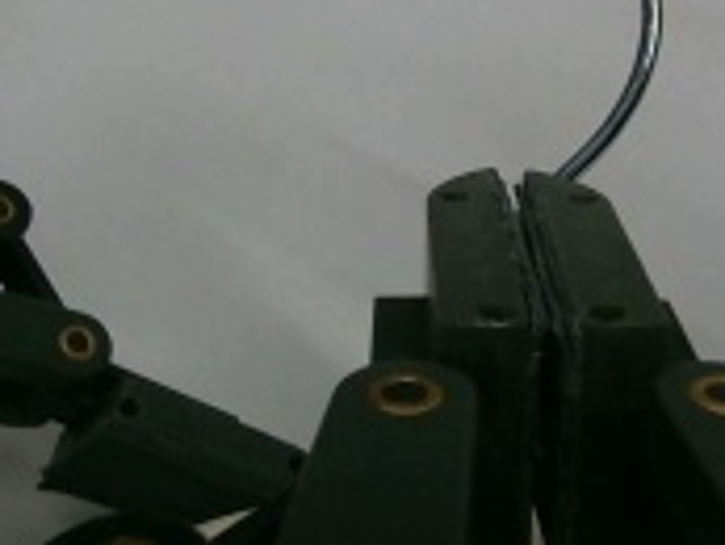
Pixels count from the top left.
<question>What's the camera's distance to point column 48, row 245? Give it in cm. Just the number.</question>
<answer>19.1</answer>
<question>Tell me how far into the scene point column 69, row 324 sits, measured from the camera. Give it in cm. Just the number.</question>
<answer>12.4</answer>
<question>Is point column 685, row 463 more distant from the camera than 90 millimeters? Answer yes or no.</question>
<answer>no</answer>
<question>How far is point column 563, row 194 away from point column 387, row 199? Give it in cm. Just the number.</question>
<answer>8.4</answer>
